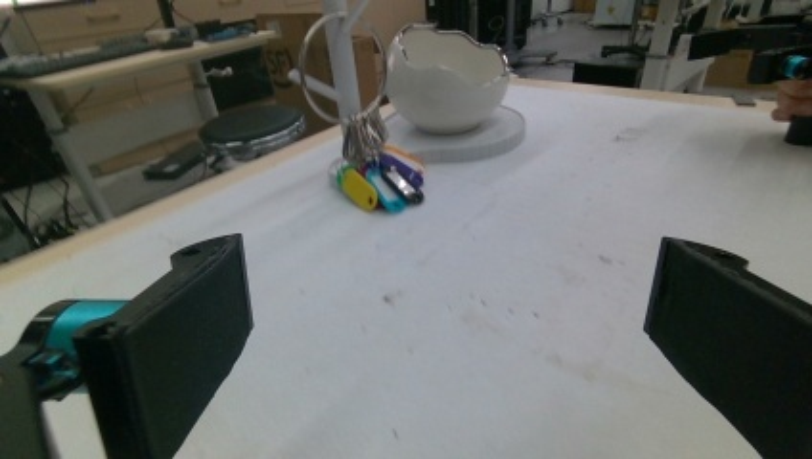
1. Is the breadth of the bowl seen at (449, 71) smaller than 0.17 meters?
yes
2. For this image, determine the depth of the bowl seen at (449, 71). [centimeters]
39.5 centimeters
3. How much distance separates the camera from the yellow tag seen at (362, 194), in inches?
14.0 inches
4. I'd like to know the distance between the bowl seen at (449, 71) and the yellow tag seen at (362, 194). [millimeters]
148 millimeters
